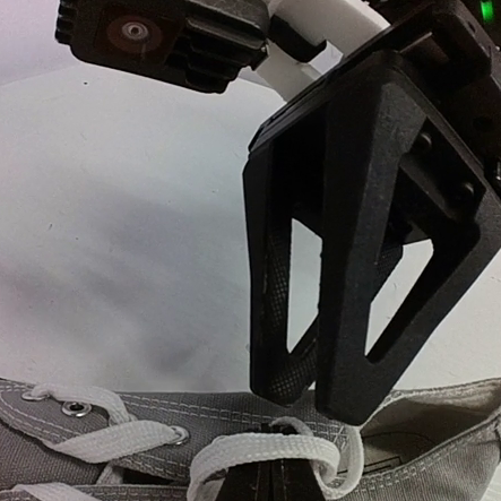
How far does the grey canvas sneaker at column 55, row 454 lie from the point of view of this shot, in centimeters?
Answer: 9
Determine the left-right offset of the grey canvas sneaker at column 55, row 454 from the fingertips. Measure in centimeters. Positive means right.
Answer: -6
